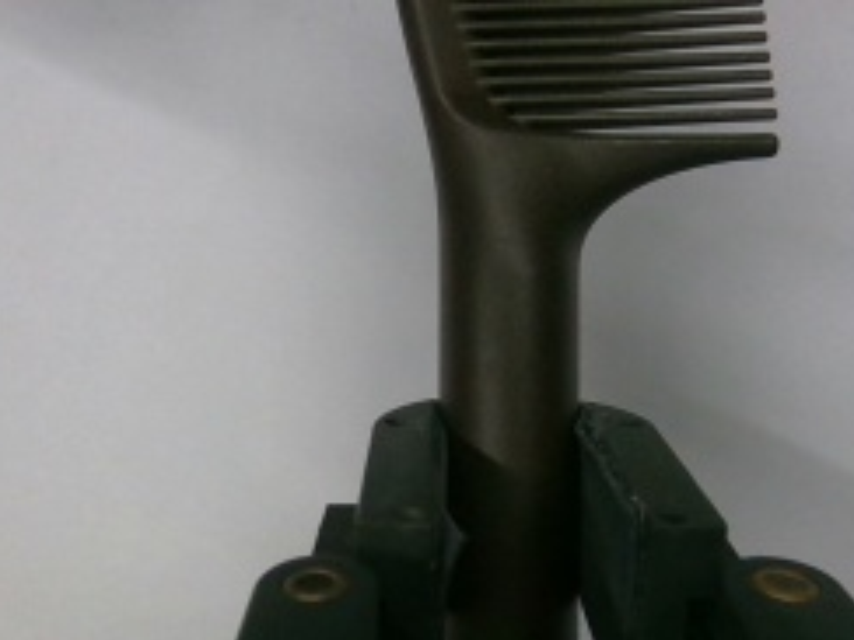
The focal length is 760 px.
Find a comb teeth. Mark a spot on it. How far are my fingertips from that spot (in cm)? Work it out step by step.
Where the fingertips would meet: pixel (503, 463), depth ≈ 11.2 cm
Comb teeth: pixel (589, 64), depth ≈ 8.3 cm
Ahead = object depth - fingertip depth = 8.3 - 11.2 = -2.9 cm
Right of the fingertips ≈ 0.7 cm
Down from the fingertips ≈ -4.5 cm
Straight-line distance = √(ahead² + right² + down²) = √((-2.9)² + 0.7² + (-4.5)²) = 5.4 cm
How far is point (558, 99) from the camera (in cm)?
8.2
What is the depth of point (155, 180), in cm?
18.1
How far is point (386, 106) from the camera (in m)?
0.175
